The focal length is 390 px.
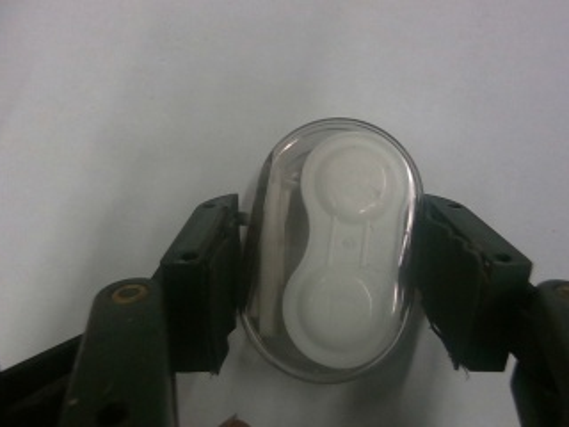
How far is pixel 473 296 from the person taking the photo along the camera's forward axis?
70mm

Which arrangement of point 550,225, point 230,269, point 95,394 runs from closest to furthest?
point 95,394 < point 230,269 < point 550,225

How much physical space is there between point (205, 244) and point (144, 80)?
7.2 centimetres

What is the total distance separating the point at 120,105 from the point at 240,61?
0.130 ft

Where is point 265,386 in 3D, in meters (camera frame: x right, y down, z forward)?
(-0.005, 0.045, 0.099)

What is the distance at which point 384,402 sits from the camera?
97 mm

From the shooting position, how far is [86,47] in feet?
0.403

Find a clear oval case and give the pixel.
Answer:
(329,267)

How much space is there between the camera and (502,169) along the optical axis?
0.109 meters

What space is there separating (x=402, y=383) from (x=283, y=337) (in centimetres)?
3.4

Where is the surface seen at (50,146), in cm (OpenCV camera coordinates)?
(-7.0, -2.0, 11.6)

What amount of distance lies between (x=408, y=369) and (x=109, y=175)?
0.099 metres

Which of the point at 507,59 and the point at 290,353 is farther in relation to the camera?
the point at 507,59

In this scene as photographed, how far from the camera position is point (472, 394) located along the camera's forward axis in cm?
9.7

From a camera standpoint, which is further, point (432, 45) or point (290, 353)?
point (432, 45)

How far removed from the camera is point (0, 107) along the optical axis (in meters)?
0.119

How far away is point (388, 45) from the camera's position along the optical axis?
11.9 centimetres

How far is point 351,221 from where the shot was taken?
89 millimetres
